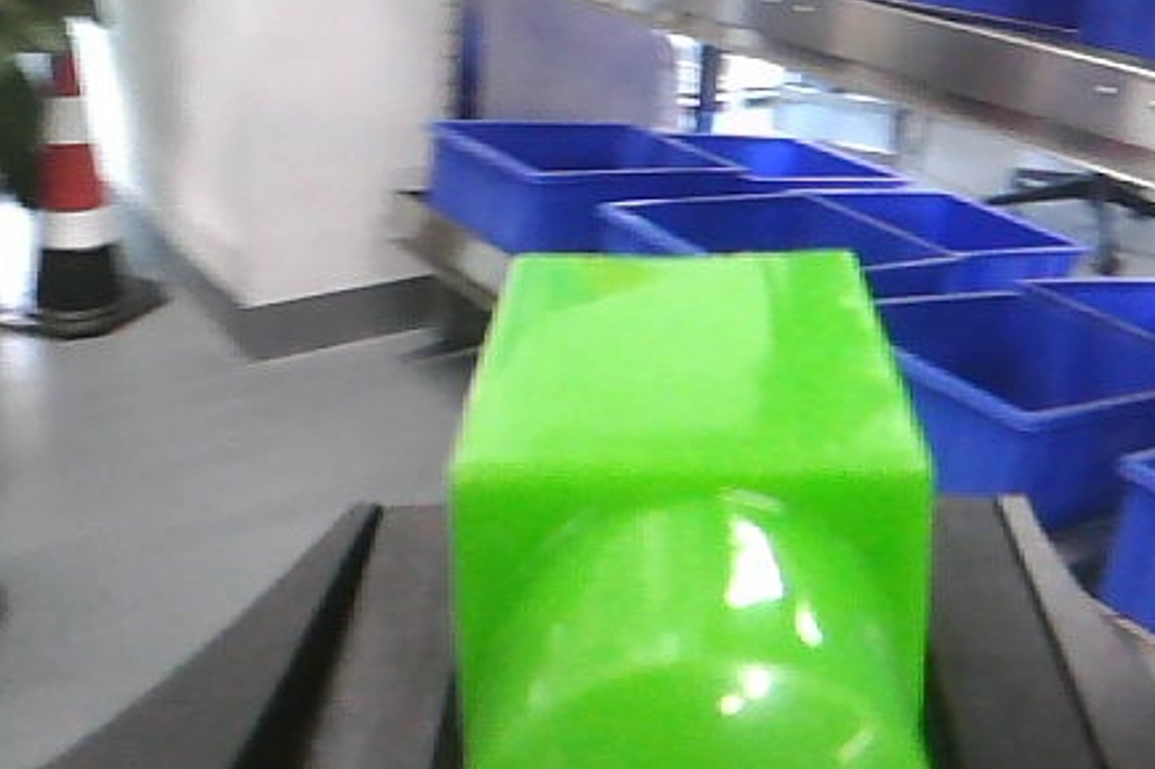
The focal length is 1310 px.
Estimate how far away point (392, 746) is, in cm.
9.1
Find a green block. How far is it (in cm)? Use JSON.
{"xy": [690, 435], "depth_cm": 8.7}
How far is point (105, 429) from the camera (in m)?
2.369
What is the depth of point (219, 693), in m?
0.085
